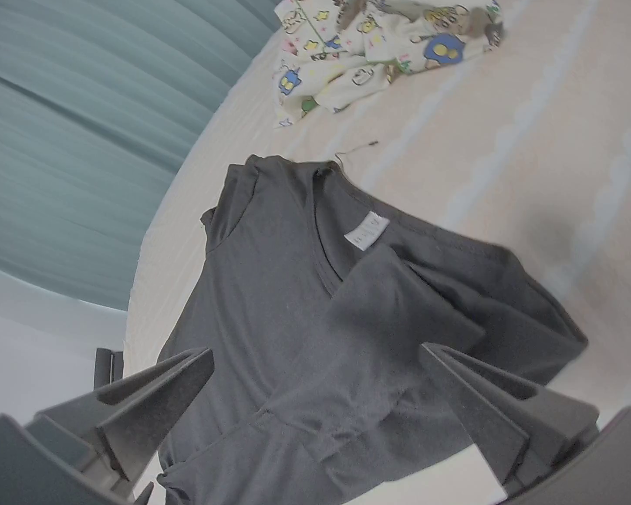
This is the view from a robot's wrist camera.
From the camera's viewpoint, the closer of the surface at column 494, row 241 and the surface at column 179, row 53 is the surface at column 494, row 241.
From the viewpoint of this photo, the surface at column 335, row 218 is nineteen centimetres away.
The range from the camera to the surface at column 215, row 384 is twenty-four centimetres.
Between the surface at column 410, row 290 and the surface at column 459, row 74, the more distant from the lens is the surface at column 459, row 74.
